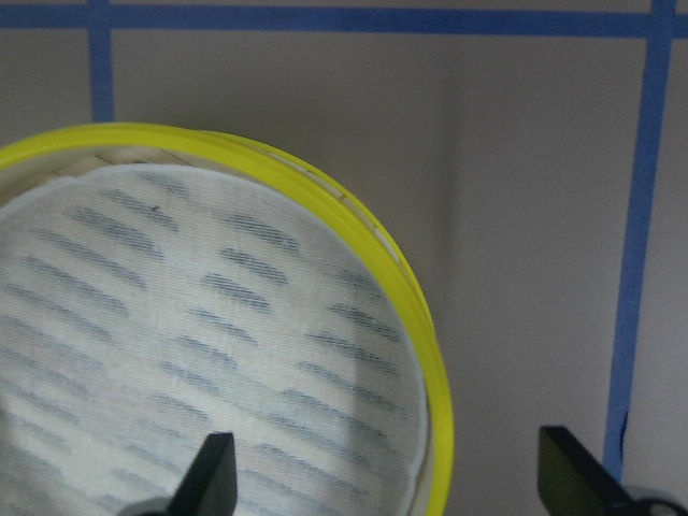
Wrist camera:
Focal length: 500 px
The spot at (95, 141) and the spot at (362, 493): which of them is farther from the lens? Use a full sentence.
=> Between the spot at (362, 493) and the spot at (95, 141), the one that lies farther from the camera is the spot at (362, 493).
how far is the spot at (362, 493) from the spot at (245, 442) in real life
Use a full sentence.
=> The straight-line distance between the spot at (245, 442) and the spot at (362, 493) is 5.4 centimeters.
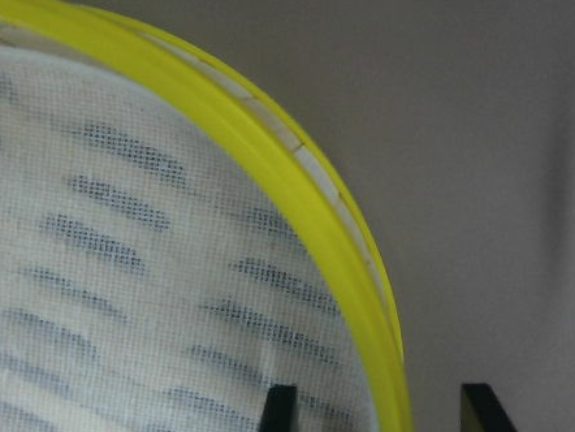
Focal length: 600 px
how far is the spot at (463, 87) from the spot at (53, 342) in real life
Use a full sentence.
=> The straight-line distance between the spot at (53, 342) and the spot at (463, 87) is 13.7 centimeters.
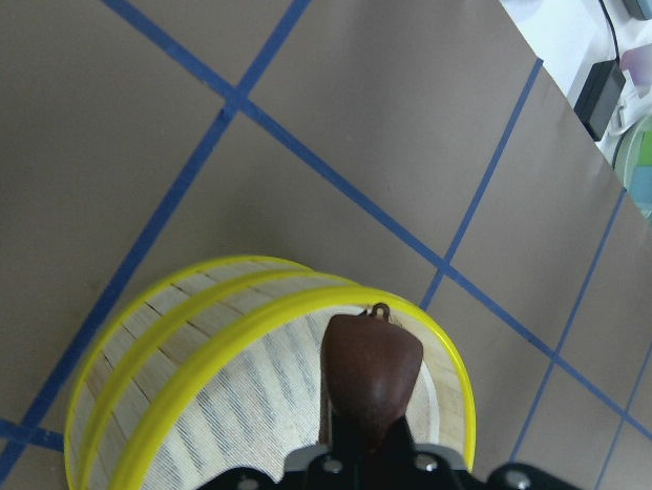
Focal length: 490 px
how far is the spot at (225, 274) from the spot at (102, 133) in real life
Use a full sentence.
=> The straight-line distance between the spot at (102, 133) and the spot at (225, 274) is 10.8 centimeters.
